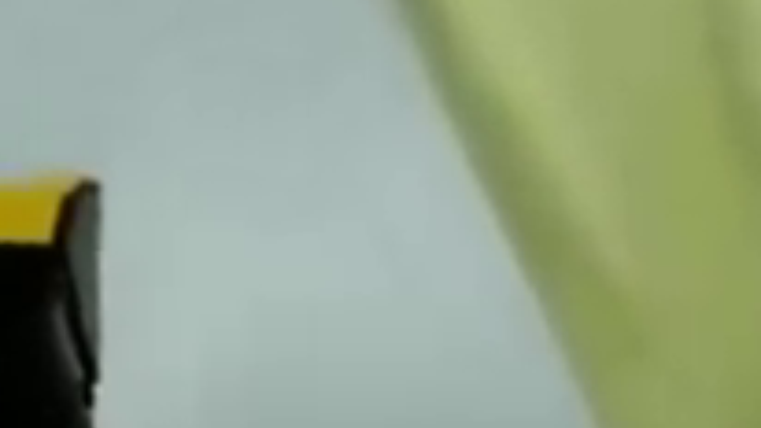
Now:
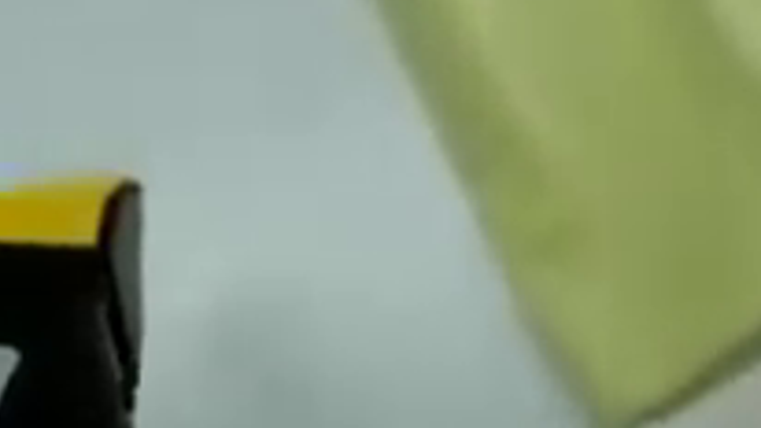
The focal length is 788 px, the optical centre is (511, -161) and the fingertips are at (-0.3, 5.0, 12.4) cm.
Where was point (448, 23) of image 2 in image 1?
[523, 150]
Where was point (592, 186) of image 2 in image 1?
[659, 299]
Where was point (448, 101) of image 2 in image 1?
[528, 228]
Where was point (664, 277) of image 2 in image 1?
[724, 375]
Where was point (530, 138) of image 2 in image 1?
[601, 256]
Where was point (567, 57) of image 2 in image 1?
[634, 177]
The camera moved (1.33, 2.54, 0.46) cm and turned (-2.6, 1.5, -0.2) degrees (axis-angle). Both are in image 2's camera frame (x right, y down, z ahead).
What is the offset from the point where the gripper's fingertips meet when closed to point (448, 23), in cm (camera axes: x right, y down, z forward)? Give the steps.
Match in image 1: (523, 150)
Lens distortion: too large to triangulate
Depth by eye: about 19.6 cm
Right of the camera = (x - centre x) * depth / focal length = (448 - 511) * 19.6 / 788 = -1.6 cm
Down from the camera = (y - centre y) * depth / focal length = (23 - (-161)) * 19.6 / 788 = 4.6 cm
From the fingertips = (right, down, depth) - fingertips = (-1.6, 4.6, 19.6) - (-0.3, 5.0, 12.4) = (-1.3, -0.4, 7.2) cm
If I closed now, would that point be between the fingertips? no
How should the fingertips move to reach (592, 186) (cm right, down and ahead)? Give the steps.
Match in image 1: (659, 299)
Lens distortion: too large to triangulate
Depth by eye: about 16.9 cm
Right of the camera: about 1.9 cm
Down from the camera: about 8.0 cm
From the fingertips = (right, down, depth) - fingertips = (1.9, 8.0, 16.9) - (-0.3, 5.0, 12.4) = (2.2, 3.0, 4.5) cm
If I closed now, would that point be between the fingertips? no
